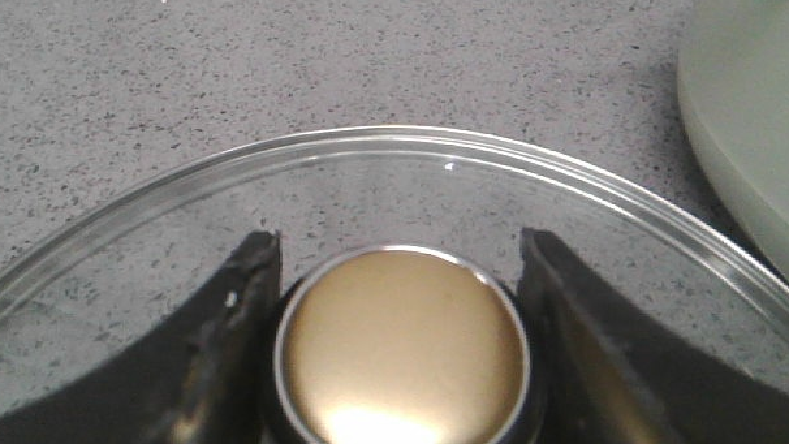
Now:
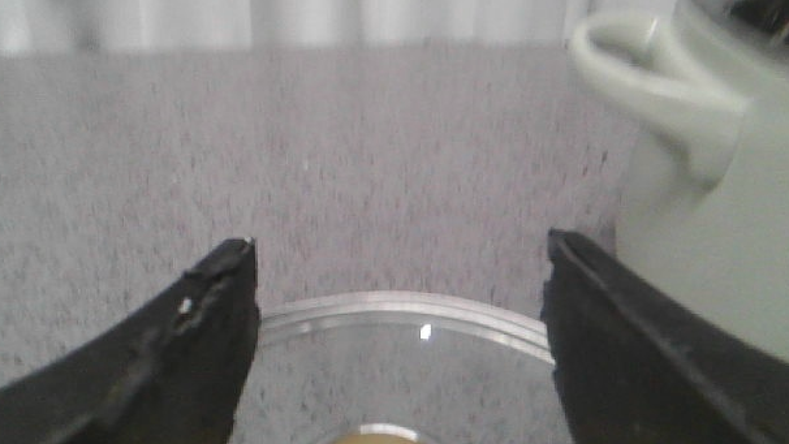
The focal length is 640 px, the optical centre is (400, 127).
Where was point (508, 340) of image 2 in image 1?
[543, 175]
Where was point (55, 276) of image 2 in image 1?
[27, 93]
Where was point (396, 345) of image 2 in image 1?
[415, 178]
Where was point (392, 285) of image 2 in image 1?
[411, 118]
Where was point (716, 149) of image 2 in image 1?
out of view
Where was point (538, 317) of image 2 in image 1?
[578, 153]
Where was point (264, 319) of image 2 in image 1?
[266, 145]
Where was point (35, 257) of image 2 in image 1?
[5, 73]
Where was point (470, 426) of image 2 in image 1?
[501, 260]
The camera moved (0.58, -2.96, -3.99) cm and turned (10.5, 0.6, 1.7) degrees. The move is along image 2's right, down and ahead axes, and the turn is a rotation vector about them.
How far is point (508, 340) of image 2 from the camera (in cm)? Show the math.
Same point in image 1: (543, 175)
Lens distortion: small
Corrected for the turn = (543, 175) rotated by (-10.5, -0.6, -1.7) degrees = (543, 291)
Parallax in y = 291 - 340 = -49 px
Pixels from centre = 291 - 127 = 164 px
Depth = (focal length * move down - pixels from centre * move ahead) / parallax = (640 * (-2.96) - 164 * (-3.99)) / (-49) = (-1894.4 - (-654.36)) / (-49) = -1240.04 / (-49) = 25.3 cm
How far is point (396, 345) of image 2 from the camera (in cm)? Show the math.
Same point in image 1: (415, 178)
Lens distortion: small
Corrected for the turn = (415, 178) rotated by (-10.5, -0.6, -1.7) degrees = (412, 299)
Parallax in y = 299 - 345 = -46 px
Pixels from centre = 299 - 127 = 172 px
Depth = (focal length * move down - pixels from centre * move ahead) / parallax = (640 * (-2.96) - 172 * (-3.99)) / (-46) = (-1894.4 - (-686.28)) / (-46) = -1208.12 / (-46) = 26.3 cm
